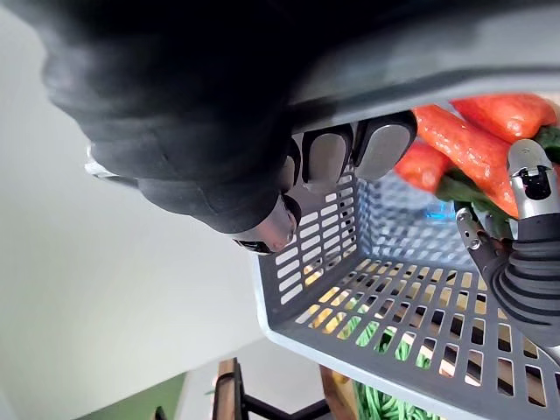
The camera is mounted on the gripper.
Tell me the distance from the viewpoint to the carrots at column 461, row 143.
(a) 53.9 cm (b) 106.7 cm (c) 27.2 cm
c
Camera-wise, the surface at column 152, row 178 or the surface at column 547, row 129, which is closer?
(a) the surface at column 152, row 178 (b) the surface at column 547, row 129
a
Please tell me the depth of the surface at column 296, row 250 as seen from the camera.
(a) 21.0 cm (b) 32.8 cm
b
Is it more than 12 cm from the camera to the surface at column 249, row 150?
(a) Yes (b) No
b
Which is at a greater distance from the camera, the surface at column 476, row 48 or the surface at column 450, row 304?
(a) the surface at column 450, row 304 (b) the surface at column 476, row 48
a
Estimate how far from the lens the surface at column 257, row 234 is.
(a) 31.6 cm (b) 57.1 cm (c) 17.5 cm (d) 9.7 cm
d
